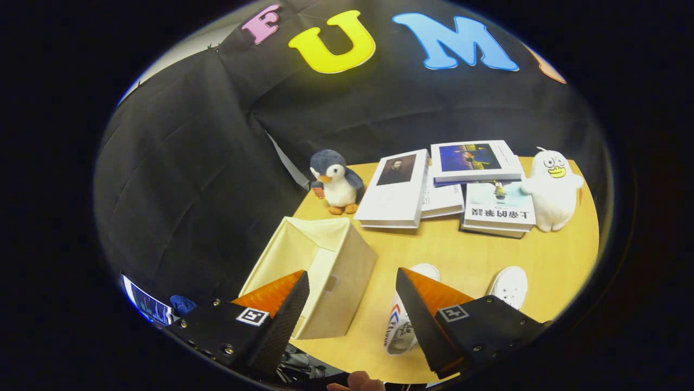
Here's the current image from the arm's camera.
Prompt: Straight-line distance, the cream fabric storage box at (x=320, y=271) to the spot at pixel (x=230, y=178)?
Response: Straight line: 30.4 in.

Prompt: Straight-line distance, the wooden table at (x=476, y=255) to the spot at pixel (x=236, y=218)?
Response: Straight line: 42.0 in.

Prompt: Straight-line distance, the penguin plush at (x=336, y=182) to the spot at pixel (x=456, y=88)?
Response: Straight line: 21.2 in.

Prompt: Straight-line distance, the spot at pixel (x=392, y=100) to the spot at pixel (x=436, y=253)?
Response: Straight line: 23.0 in.

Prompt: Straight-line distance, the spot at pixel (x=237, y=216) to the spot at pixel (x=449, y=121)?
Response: Straight line: 44.4 in.

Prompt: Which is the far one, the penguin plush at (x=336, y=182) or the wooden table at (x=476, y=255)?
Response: The penguin plush, I'd say.

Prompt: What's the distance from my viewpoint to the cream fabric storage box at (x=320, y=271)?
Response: 17.9 in from the camera.

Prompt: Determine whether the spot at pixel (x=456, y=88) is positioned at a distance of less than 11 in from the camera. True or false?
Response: false

